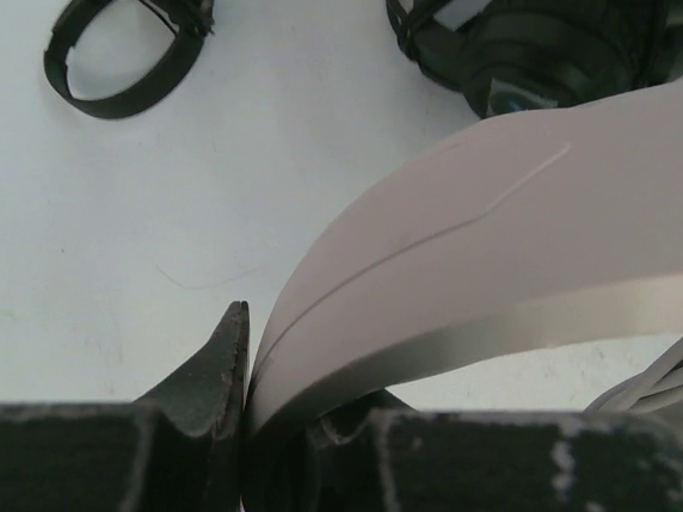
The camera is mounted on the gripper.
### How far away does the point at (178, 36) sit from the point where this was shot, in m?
0.374 meters

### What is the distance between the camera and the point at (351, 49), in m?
0.407 meters

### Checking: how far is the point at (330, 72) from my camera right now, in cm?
40.7 centimeters

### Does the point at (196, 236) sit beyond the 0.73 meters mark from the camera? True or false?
false

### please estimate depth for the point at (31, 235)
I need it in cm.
42.7 centimeters

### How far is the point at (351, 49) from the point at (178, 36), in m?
0.134 meters

